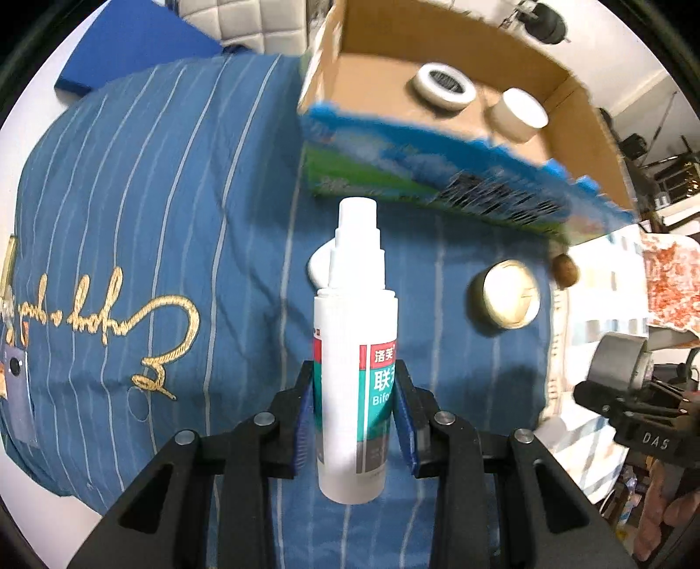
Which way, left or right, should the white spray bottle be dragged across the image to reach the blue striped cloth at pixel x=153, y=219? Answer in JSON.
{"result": "left"}

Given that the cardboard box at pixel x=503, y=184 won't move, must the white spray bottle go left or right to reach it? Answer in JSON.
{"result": "right"}

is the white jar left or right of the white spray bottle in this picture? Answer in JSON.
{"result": "right"}

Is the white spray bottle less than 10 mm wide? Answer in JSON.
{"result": false}

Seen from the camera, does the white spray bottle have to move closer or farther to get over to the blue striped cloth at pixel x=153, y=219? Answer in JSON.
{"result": "farther"}

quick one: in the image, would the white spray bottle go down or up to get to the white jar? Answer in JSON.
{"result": "up"}

